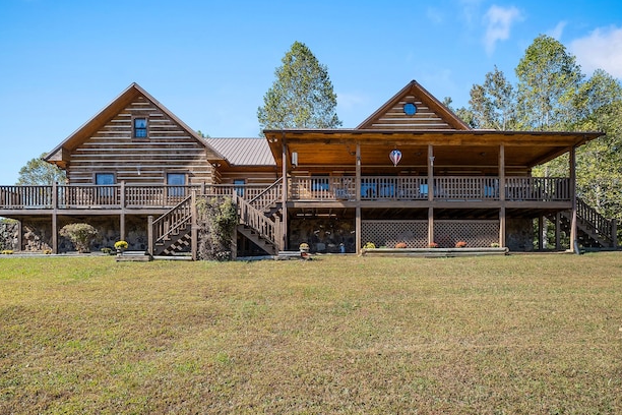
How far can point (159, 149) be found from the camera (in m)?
23.8

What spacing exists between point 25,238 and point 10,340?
16.1m

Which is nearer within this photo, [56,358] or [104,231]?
[56,358]

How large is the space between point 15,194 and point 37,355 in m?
15.2

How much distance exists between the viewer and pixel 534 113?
1241 inches

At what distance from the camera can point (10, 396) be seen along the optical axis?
23.9 ft

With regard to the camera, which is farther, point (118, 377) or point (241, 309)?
point (241, 309)

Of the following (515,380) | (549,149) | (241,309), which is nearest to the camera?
(515,380)

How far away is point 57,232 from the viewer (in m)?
21.6

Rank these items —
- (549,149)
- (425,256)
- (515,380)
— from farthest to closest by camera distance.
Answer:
(549,149)
(425,256)
(515,380)

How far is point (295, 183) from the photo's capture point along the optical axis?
20.3m

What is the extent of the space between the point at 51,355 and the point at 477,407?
6.85 meters

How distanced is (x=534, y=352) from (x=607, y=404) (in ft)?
5.37

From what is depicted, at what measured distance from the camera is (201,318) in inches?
407

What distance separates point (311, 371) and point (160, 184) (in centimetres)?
1672

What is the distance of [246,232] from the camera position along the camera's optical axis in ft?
57.6

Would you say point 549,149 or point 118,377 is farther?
point 549,149

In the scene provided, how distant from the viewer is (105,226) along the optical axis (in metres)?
23.1

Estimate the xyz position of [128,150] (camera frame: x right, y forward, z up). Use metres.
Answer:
(-8.57, 23.82, 2.70)

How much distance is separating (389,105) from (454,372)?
1719 cm

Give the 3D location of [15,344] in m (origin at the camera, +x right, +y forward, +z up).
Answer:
(-5.26, 9.02, -2.44)

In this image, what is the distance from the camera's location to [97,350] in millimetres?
8732

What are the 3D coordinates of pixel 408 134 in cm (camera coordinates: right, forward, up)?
(370, 1944, 277)
